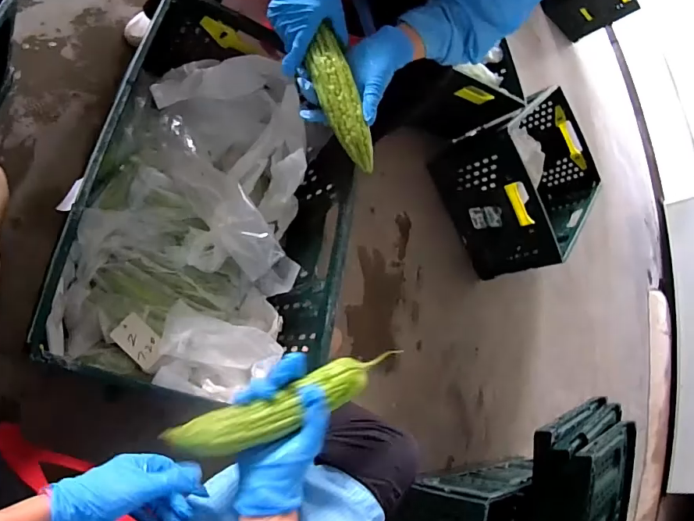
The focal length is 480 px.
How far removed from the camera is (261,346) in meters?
0.744

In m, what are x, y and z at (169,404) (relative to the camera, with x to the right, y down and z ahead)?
(-0.330, 0.278, 0.845)

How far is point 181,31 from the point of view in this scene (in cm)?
74.9

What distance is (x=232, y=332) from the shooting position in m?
0.731

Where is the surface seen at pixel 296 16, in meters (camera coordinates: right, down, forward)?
(-0.054, -0.322, 0.579)

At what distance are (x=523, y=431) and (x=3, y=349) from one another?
1544mm

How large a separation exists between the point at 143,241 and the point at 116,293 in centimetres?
10.6

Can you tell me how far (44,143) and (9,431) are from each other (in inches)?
20.69

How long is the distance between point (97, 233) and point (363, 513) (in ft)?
1.892

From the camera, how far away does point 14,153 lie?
0.704 metres

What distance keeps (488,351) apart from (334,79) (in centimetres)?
107.0

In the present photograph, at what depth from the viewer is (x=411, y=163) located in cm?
133.4

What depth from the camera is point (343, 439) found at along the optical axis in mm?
537

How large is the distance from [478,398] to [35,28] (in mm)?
1479

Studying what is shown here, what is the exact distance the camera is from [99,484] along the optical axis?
0.362 metres

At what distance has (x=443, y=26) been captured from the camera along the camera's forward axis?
65.6 cm

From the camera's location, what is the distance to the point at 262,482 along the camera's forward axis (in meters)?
0.439

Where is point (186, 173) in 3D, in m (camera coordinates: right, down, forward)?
(-0.261, -0.145, 0.752)
